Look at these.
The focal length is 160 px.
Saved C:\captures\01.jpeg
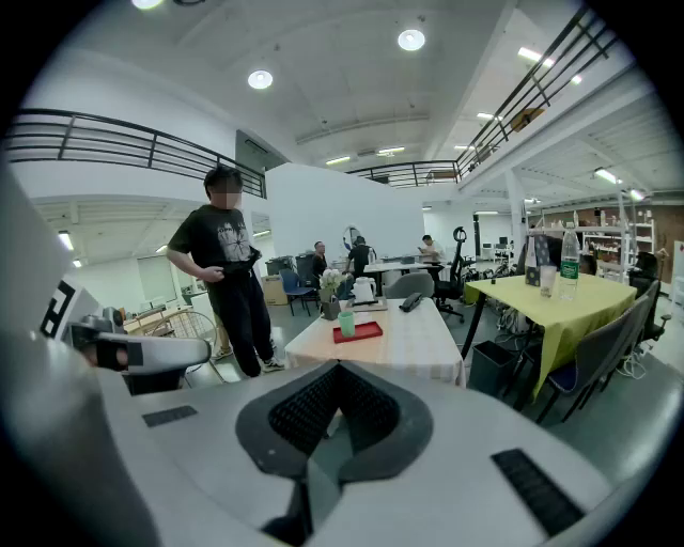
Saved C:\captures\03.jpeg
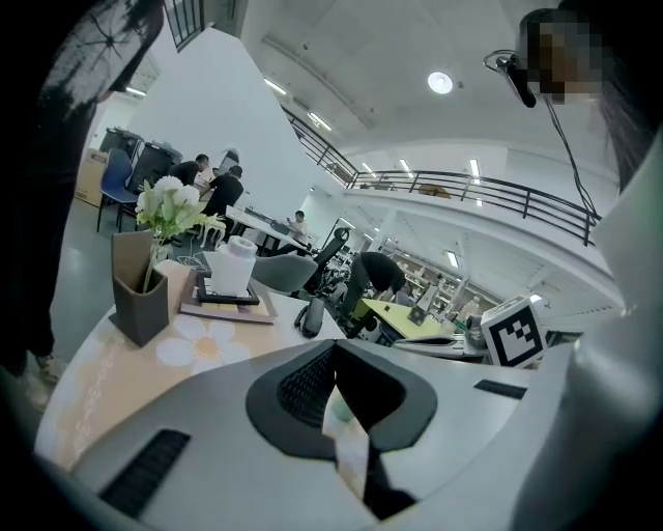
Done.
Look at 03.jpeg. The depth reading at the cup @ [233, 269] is thirty-two centimetres.
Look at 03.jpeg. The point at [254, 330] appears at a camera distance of thirty-four centimetres.
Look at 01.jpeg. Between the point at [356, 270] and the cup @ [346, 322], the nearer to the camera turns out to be the cup @ [346, 322].
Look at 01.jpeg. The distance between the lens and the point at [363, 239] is three hundred seven centimetres.
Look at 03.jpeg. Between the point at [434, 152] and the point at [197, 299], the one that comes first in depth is the point at [197, 299].
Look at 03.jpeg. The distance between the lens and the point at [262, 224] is one hundred forty centimetres.
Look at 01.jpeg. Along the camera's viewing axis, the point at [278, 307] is three hundred twenty-eight centimetres out.
